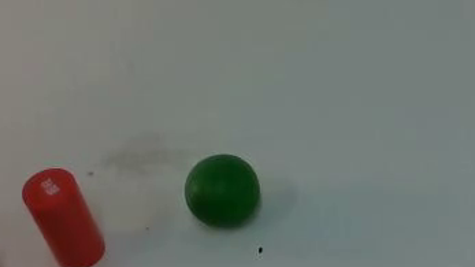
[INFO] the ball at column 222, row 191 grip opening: 45 millimeters.
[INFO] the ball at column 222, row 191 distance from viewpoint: 480 millimeters.
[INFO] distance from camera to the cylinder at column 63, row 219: 455 millimeters.
